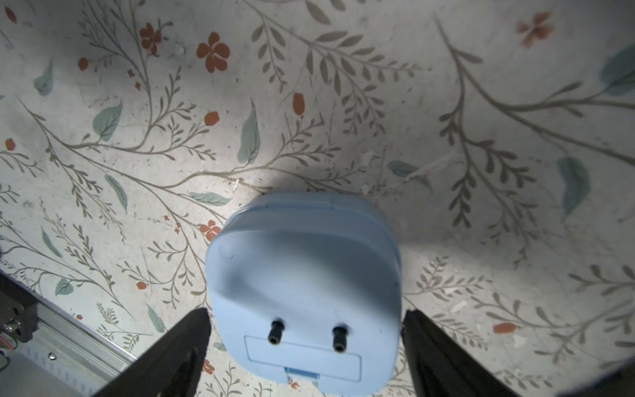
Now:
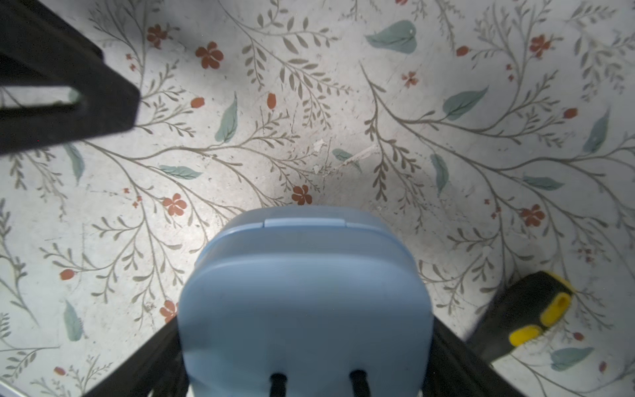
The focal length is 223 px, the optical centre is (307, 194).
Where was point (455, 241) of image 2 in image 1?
[583, 281]
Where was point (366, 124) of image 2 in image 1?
[443, 121]
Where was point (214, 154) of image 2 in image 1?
[240, 177]
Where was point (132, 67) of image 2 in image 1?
[137, 86]
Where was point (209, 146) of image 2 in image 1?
[233, 169]
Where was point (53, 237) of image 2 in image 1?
[123, 256]
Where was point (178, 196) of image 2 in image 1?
[212, 222]
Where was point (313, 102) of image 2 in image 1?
[357, 98]
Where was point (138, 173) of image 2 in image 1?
[172, 201]
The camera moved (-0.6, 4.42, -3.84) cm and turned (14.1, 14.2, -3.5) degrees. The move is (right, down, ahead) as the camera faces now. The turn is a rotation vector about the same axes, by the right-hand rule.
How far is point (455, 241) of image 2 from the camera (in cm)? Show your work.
Same point in image 1: (583, 281)
Lens distortion: small
Without the rotation = (583, 281) rotated by (-14.1, -14.2, 3.5) degrees = (491, 336)
Parallax in y = 336 - 241 = 95 px
Pixels from centre = 336 - 194 = 142 px
Depth = (focal length * move down - pixels from centre * move ahead) / parallax = (223 * 4.42 - 142 * (-3.84)) / 95 = (985.66 - (-545.28)) / 95 = 1530.94 / 95 = 16.1 cm
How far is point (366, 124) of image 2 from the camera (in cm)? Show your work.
Same point in image 1: (443, 121)
Lens distortion: small
Without the rotation = (443, 121) rotated by (-14.1, -14.2, 3.5) degrees = (374, 189)
Parallax in y = 189 - 124 = 65 px
Pixels from centre = 189 - 194 = -5 px
Depth = (focal length * move down - pixels from centre * move ahead) / parallax = (223 * 4.42 - (-5) * (-3.84)) / 65 = (985.66 - 19.2) / 65 = 966.46 / 65 = 14.9 cm
